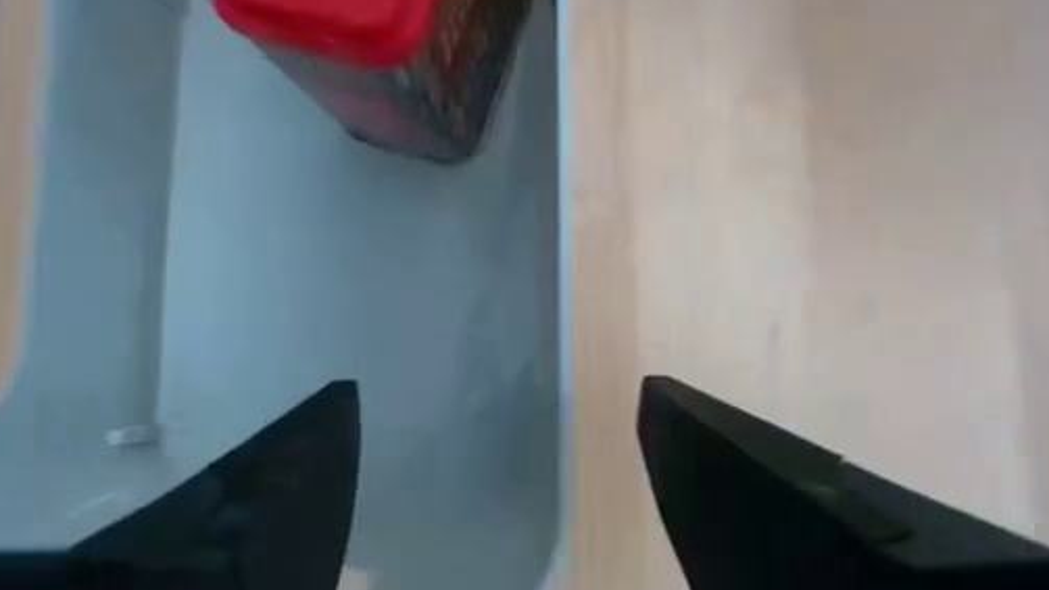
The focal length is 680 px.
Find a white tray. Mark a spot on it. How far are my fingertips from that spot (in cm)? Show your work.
Where the fingertips would meet: pixel (499, 415), depth: about 10.9 cm
White tray: pixel (270, 259), depth: about 22.0 cm
Ahead = object depth - fingertip depth = 22.0 - 10.9 = 11.1 cm
Right of the fingertips: about -6.3 cm
Down from the fingertips: about -3.1 cm
Distance = sqrt(ahead^2 + right^2 + down^2) = sqrt(11.1^2 + (-6.3)^2 + (-3.1)^2) = 13.1 cm
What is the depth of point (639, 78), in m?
0.204
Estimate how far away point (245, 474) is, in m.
0.073
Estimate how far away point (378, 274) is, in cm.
21.3
